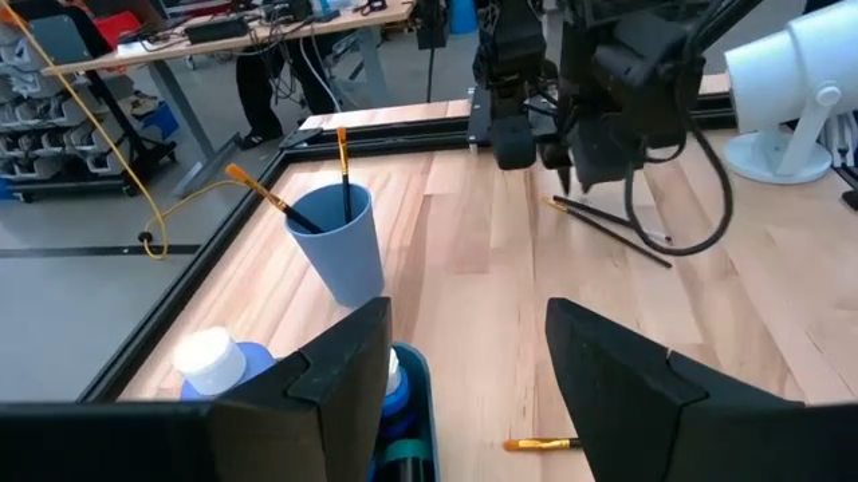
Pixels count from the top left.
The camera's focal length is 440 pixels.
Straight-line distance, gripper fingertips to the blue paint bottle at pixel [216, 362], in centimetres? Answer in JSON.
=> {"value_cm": 16}
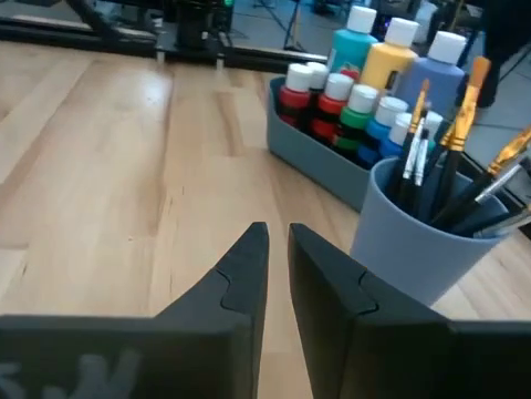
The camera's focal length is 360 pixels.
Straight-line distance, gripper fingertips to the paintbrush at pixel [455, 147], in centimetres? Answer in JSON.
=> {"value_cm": 17}
